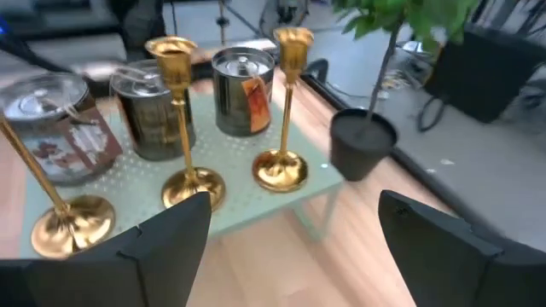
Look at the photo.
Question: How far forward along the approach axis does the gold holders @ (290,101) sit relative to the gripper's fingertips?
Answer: Around 6.7 in to go.

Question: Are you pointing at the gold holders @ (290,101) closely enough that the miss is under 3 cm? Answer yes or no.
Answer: Yes

